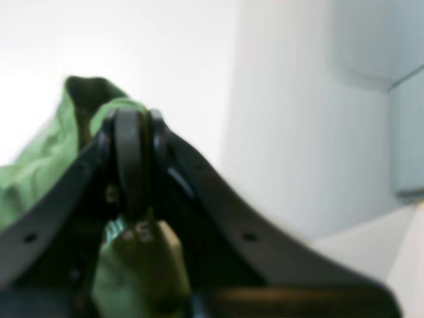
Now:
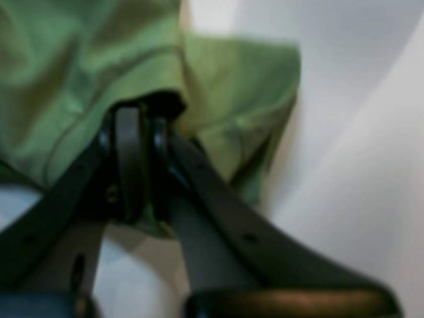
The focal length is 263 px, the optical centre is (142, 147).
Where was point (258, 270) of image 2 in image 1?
on the gripper
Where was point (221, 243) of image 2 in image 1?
on the gripper
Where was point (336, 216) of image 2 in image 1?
out of view
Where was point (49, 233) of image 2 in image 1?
on the gripper
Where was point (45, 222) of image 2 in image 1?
on the gripper
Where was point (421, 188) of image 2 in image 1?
out of view
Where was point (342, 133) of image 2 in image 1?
out of view
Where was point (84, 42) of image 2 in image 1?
out of view
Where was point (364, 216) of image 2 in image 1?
out of view
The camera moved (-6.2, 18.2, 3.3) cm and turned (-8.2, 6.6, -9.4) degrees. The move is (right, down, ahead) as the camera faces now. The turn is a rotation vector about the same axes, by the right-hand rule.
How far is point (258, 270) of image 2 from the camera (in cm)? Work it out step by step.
Match in image 1: it moves with the camera, so can't triangulate
Depth by eye ≈ 4.7 cm
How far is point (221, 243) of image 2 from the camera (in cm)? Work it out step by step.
Match in image 1: it moves with the camera, so can't triangulate
Depth by eye ≈ 5.8 cm
